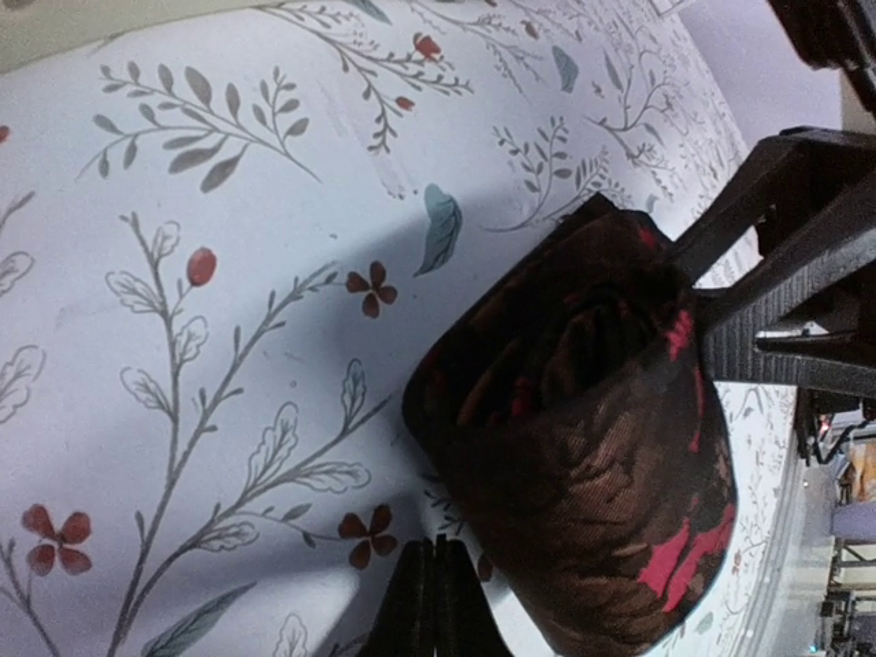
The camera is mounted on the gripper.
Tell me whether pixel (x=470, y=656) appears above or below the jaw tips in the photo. Below
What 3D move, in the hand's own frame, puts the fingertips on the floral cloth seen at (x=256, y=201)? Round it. Left 1 in, then up 3 in, then forward 1 in
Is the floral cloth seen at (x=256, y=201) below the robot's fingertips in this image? No
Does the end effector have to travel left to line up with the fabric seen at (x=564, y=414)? No
